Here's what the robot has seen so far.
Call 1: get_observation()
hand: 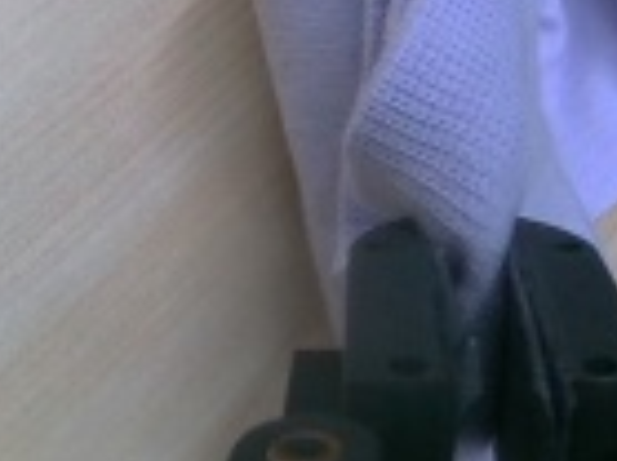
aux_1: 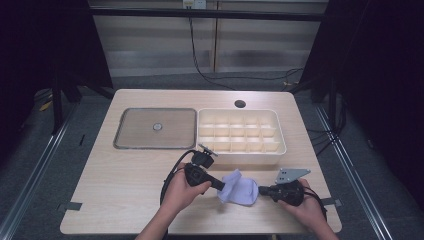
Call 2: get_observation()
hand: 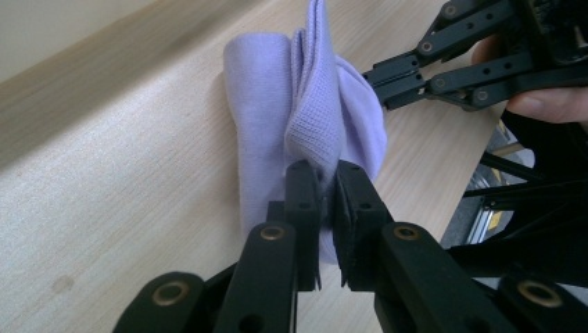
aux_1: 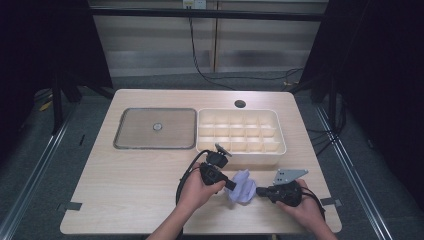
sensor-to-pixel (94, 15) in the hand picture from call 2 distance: 4.5 inches
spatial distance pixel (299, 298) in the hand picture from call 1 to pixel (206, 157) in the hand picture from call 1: 1.2 inches
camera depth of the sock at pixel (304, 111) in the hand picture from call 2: 3.6 inches
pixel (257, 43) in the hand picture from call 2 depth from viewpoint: 4.1 inches
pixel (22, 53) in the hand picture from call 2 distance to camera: 4.1 inches
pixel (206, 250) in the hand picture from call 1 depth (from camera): 6.5 inches
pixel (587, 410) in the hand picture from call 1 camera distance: 2.8 inches
